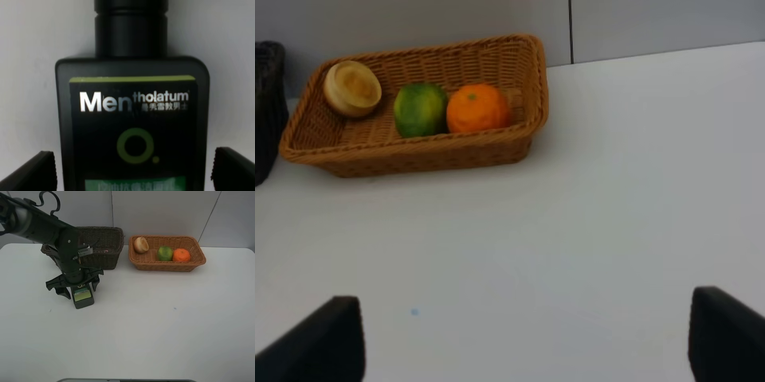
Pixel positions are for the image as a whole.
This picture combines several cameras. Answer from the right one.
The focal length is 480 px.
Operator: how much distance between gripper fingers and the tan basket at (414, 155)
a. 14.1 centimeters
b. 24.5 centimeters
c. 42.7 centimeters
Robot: c.
